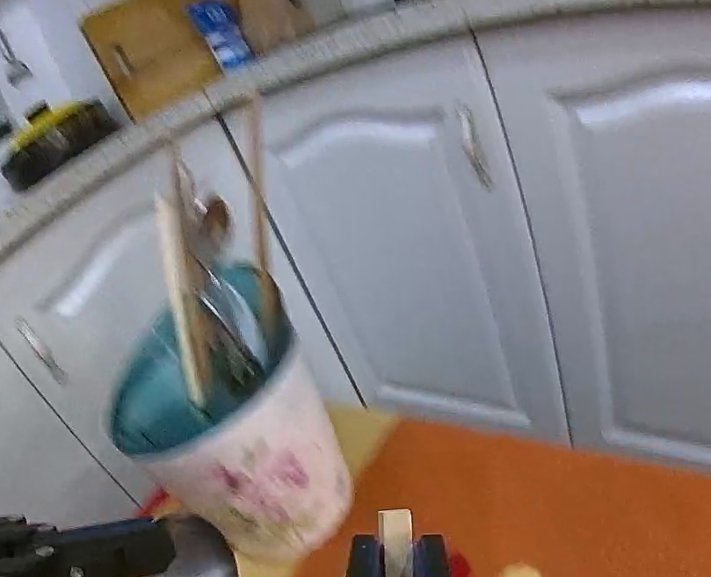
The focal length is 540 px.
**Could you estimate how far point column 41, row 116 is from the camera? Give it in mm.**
about 930 mm

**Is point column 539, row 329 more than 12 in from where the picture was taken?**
yes

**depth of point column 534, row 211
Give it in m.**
about 0.610 m

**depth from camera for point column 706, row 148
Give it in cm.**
about 43.7 cm

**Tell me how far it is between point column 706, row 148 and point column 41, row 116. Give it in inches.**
about 43.1 in

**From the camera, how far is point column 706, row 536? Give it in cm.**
about 20.2 cm

